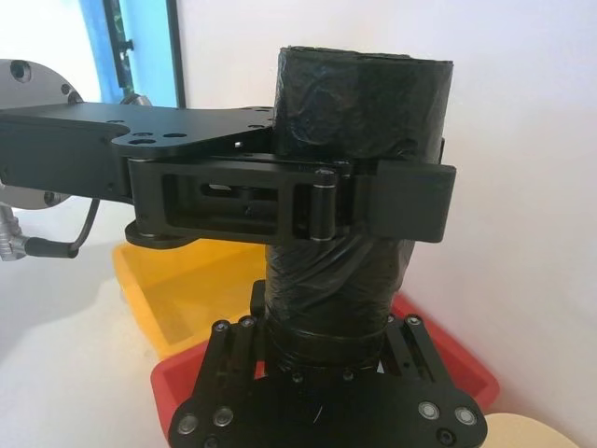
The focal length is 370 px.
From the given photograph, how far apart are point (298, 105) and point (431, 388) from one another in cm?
9.2

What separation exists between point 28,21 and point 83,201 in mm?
1563

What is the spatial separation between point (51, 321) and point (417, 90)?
0.476 meters

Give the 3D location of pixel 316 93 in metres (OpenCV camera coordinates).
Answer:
(0.004, -0.032, 0.089)

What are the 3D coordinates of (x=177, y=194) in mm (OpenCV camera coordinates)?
(-29, -7, 88)

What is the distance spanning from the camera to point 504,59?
0.250 metres

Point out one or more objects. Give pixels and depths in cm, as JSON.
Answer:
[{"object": "bag", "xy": [358, 102], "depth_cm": 8.8}]

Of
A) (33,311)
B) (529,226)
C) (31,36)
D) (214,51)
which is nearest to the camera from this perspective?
(529,226)

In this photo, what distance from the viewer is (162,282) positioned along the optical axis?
0.469 metres

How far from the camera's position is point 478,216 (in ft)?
0.978

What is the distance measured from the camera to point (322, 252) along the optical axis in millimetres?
105

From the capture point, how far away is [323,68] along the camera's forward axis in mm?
86

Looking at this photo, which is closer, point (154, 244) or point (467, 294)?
point (154, 244)

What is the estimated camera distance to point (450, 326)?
1.142ft

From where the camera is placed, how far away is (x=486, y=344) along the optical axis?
0.321 m

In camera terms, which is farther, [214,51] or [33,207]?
[214,51]

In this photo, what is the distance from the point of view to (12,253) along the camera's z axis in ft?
0.551

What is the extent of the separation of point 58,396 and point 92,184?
340 millimetres
